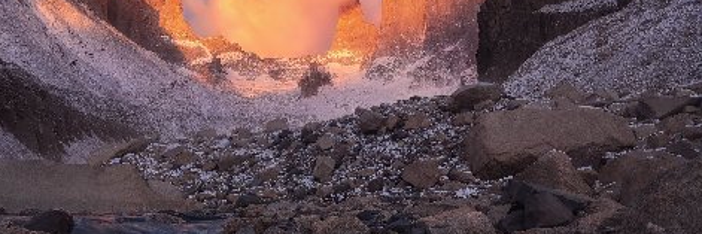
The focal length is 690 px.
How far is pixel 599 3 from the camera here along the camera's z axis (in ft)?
175

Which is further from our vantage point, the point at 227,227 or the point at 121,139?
the point at 121,139

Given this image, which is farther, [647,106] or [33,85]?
[33,85]

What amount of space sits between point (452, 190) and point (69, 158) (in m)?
53.7

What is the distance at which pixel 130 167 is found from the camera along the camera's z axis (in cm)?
1778

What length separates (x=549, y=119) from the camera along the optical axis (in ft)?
45.9

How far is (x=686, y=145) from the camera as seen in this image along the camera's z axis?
40.2 ft

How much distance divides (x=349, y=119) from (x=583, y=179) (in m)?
13.9

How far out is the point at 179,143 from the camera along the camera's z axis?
29.0 meters

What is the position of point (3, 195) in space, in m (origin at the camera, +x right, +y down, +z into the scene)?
(-8.08, 1.84, 16.29)

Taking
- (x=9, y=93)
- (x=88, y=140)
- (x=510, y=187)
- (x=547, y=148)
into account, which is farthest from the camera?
(x=88, y=140)

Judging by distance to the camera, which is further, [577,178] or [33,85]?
[33,85]

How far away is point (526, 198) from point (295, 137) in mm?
15791

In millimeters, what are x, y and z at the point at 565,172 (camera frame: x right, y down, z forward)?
(3344, 859, 10672)

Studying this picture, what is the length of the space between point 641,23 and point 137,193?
1253 inches

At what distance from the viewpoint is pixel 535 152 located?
13.3 metres

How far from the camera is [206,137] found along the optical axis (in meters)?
29.6

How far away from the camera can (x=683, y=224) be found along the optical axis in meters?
5.80

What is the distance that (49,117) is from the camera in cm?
6271

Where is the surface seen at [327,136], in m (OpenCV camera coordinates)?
(-0.74, 0.60, 21.52)

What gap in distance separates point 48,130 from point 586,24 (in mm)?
45768

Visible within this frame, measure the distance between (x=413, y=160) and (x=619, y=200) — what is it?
8237 mm

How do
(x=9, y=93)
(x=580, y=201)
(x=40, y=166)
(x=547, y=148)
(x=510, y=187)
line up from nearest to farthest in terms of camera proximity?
(x=580, y=201)
(x=510, y=187)
(x=547, y=148)
(x=40, y=166)
(x=9, y=93)
